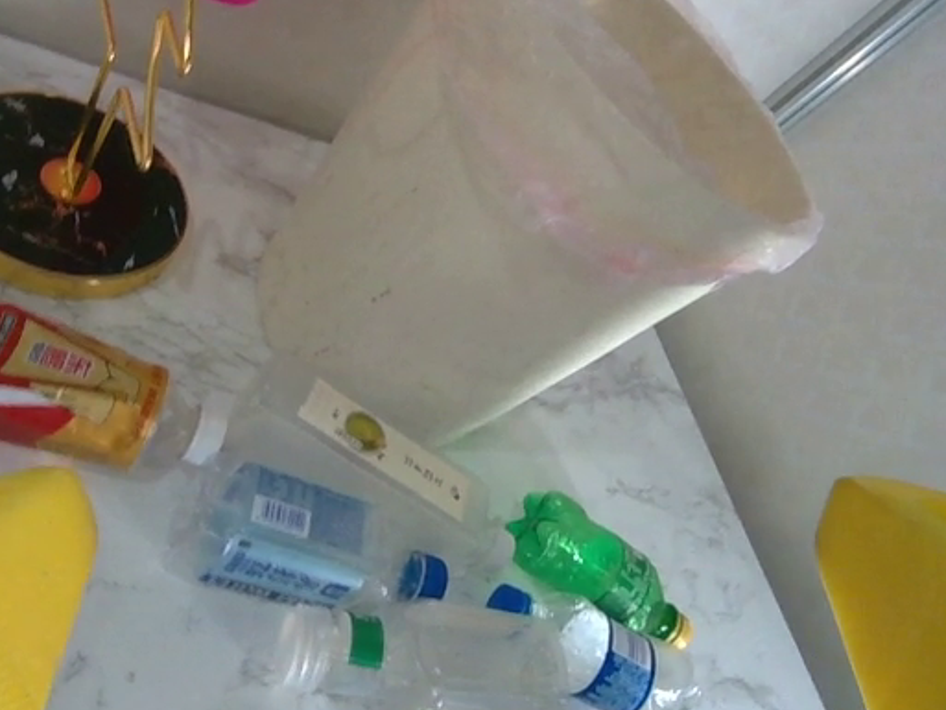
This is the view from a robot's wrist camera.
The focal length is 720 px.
Input: In a 180-degree rotated copy of this photo, is the gripper to the left of the green bottle near <567, 550>?
(A) no
(B) yes
Output: A
Input: In the camera's view, which way, right or left, should the green bottle near <567, 550> be pushed to move it toward the gripper?
(A) left
(B) right
Output: A
